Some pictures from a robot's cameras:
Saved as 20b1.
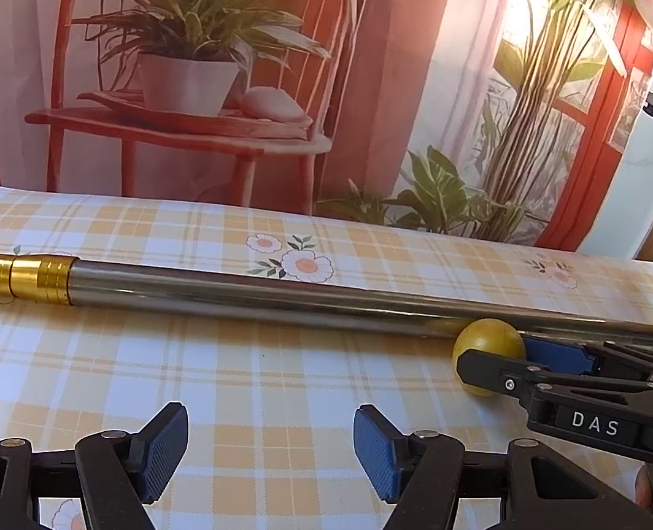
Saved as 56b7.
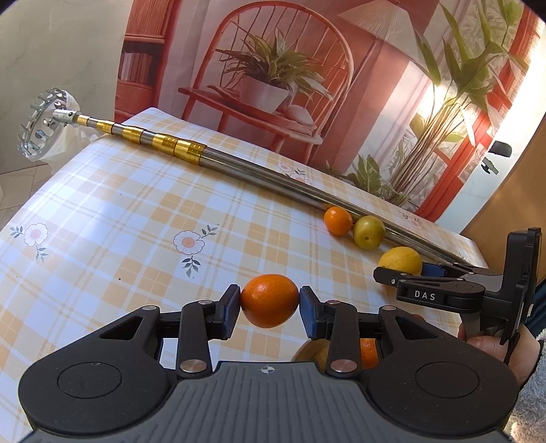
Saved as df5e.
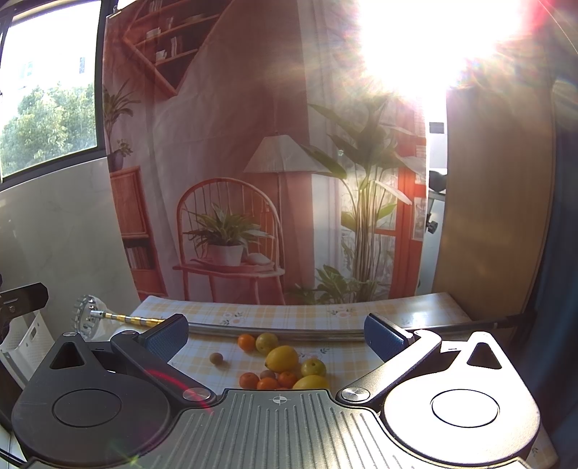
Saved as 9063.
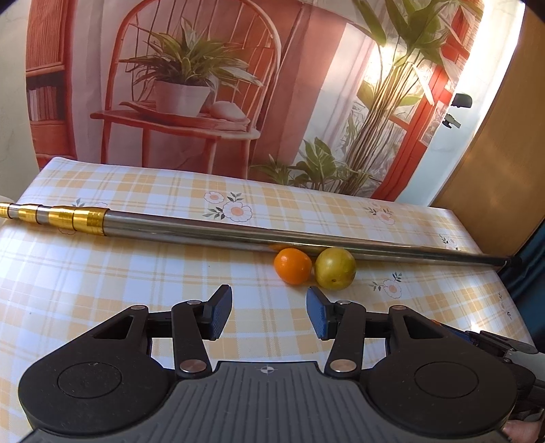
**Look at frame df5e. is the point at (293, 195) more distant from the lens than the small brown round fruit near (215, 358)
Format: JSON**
{"answer": true}

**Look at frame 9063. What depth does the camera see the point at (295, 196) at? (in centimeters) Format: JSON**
{"answer_cm": 39.7}

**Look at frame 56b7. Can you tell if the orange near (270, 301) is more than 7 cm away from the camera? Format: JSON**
{"answer": true}

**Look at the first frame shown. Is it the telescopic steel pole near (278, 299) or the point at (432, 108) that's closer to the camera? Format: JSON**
{"answer": "telescopic steel pole near (278, 299)"}

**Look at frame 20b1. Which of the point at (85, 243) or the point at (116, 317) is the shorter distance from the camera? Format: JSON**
{"answer": "point at (116, 317)"}

